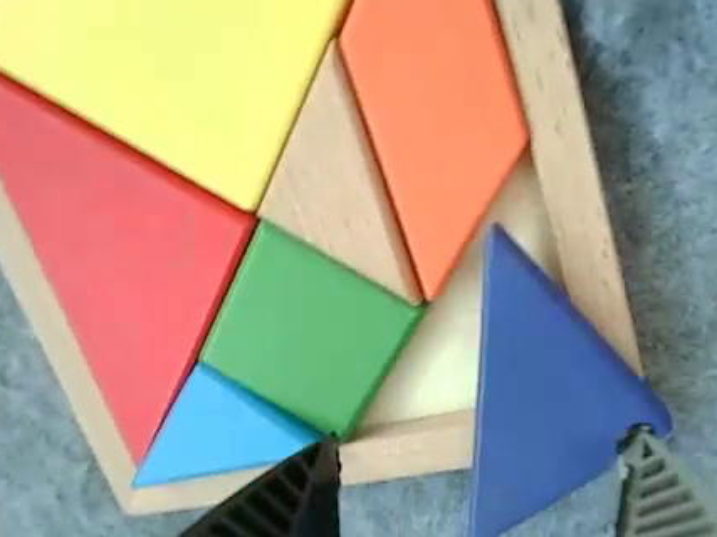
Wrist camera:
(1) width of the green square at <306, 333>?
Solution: Something like 3.4cm.
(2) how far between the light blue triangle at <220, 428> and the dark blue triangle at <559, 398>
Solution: I get 7.1cm.
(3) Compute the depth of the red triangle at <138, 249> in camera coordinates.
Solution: That's 14.9cm.
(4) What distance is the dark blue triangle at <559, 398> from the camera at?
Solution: Roughly 12.9cm from the viewpoint.
